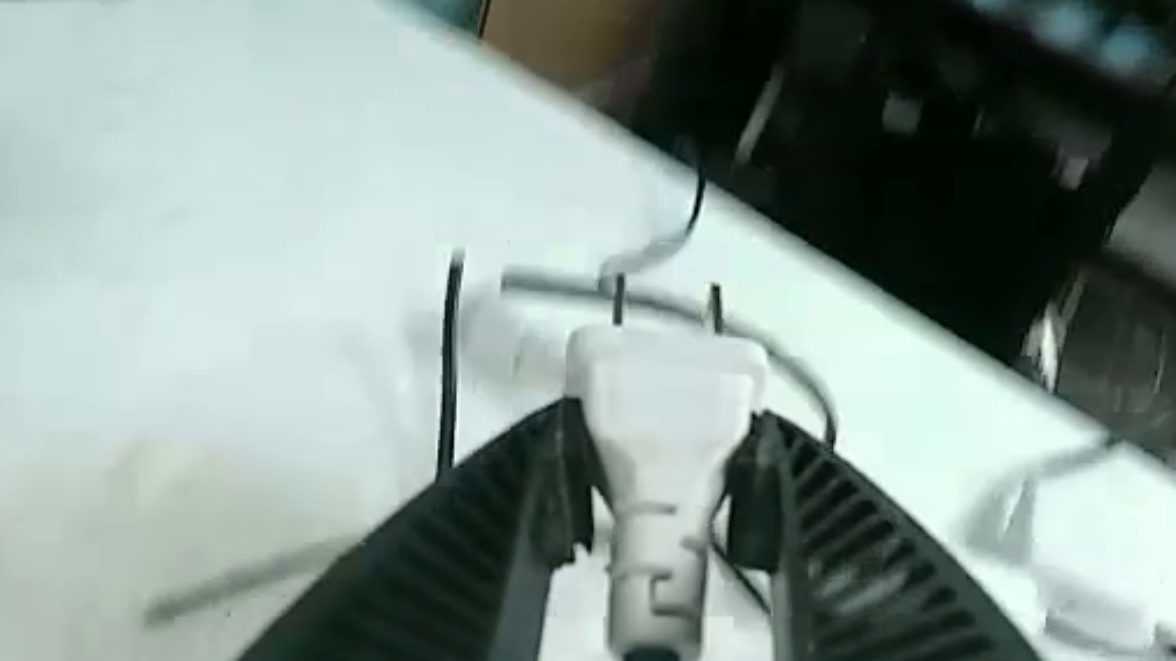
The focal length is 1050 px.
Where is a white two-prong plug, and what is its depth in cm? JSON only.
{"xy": [653, 399], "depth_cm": 13.3}
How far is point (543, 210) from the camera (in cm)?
50.5
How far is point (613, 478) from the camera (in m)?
0.128
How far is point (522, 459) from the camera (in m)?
0.116
